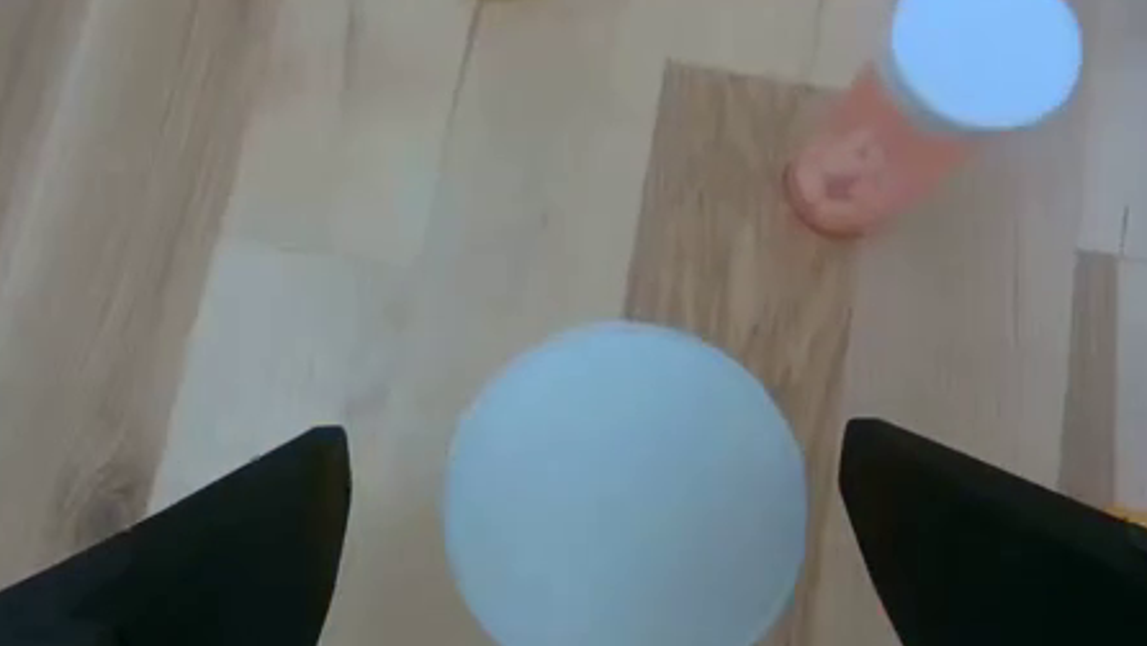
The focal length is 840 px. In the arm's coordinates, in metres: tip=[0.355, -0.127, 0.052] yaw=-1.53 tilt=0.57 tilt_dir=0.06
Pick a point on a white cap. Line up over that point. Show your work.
White cap: pixel (628, 510)
Where the gripper would land: (591, 460)
Offset right in the picture ≈ 0.004 m
Offset up in the picture ≈ -0.006 m
Picture right, in the arm's axes = (cos(yaw), sin(yaw)) = (cos(-1.53), sin(-1.53)) = (0.041, -0.999)
Picture up, in the arm's axes = (-sin(yaw), cos(yaw)) = (0.999, 0.041)
Move = offset right × picture right + offset up × picture up = 0.004 × (0.041, -0.999) + (-0.006) × (0.999, 0.041) = (-0.006, -0.004) m
New position = tip + move = (0.355, -0.127) + (-0.006, -0.004) = (0.349, -0.131) m
Length of the move = √((-0.006)² + (-0.004)²) = 0.007 m
Lined up before the move (within 0.02 m)? 0.007 < 0.02, so yes
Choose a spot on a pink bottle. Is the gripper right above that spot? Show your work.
Pink bottle: pixel (893, 129)
Where the gripper would land: (591, 460)
Offset right in the picture ≈ 0.047 m
Offset up in the picture ≈ 0.050 m
Picture right, in the arm's axes = (cos(yaw), sin(yaw)) = (cos(-1.53), sin(-1.53)) = (0.041, -0.999)
Picture up, in the arm's axes = (-sin(yaw), cos(yaw)) = (0.999, 0.041)
Move = offset right × picture right + offset up × picture up = 0.047 × (0.041, -0.999) + 0.050 × (0.999, 0.041) = (0.052, -0.045) m
New position = tip + move = (0.355, -0.127) + (0.052, -0.045) = (0.407, -0.172) m
Length of the move = √(0.052² + (-0.045)²) = 0.069 m
Lined up (within 0.02 m)? 0.069 ≥ 0.02, so no
